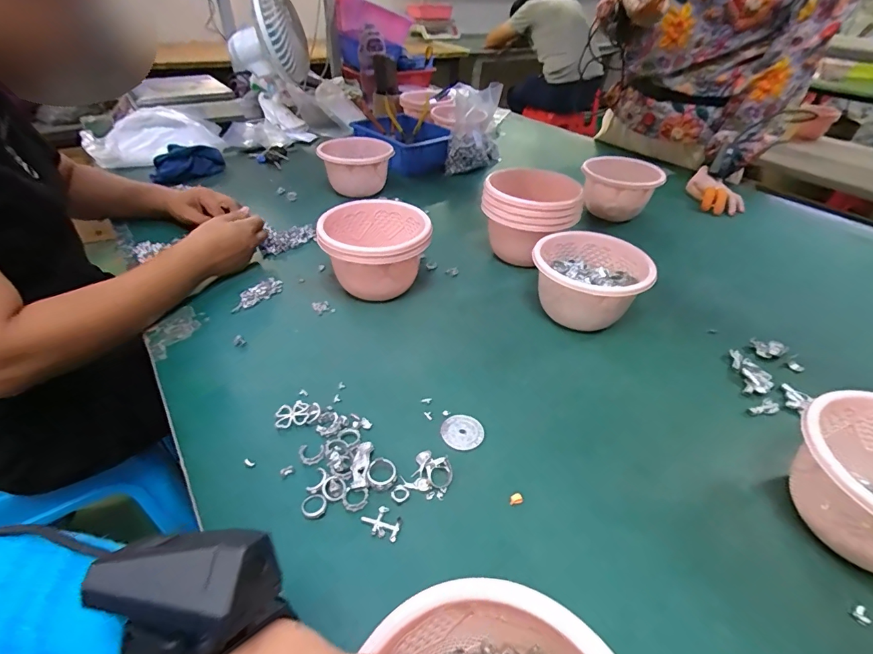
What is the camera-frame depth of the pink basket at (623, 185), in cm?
84.5
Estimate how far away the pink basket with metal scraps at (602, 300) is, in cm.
59.2
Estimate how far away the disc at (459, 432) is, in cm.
43.8
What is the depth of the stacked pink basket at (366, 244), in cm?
61.2
